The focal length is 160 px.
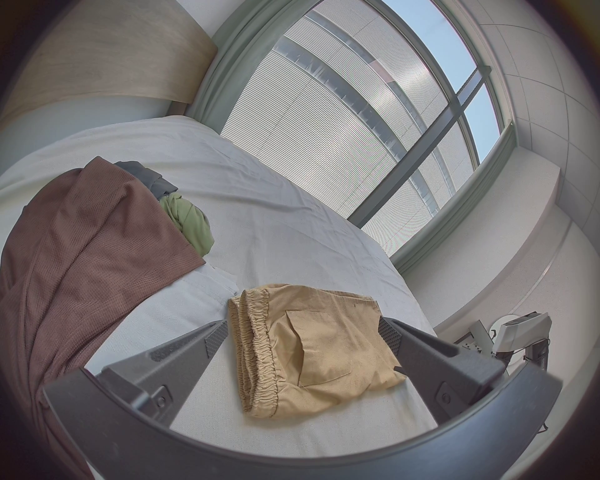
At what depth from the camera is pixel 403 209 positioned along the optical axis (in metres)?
1.44

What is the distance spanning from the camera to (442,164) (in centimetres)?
117.7

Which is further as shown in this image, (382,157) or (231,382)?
(382,157)

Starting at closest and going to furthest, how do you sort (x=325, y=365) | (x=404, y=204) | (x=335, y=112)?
(x=325, y=365) → (x=335, y=112) → (x=404, y=204)

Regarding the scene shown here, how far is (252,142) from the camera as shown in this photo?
99.2 centimetres

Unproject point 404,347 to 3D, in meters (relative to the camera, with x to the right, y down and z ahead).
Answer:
(0.051, 0.052, 0.062)

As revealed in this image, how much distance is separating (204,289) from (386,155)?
1.55 m

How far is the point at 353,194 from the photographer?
4.549ft

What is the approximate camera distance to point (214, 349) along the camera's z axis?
0.07 m

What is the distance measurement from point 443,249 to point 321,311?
7.070 ft

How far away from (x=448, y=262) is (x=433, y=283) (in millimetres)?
313

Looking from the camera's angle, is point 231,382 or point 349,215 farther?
point 349,215

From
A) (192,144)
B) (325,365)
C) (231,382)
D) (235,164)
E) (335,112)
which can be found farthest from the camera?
(335,112)

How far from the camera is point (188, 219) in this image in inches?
8.71

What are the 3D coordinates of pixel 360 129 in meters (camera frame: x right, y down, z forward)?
(0.458, -0.848, 1.039)

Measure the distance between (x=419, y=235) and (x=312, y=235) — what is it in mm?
1610

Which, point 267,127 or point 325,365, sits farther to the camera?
point 267,127

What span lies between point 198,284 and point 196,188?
11.08 inches

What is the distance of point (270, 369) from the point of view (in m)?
0.16

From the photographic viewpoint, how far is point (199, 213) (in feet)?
0.83

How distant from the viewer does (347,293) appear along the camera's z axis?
0.44 metres

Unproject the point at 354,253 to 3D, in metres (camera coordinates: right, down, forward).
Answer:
(0.275, 0.063, 0.790)

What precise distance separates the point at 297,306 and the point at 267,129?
1.14 metres
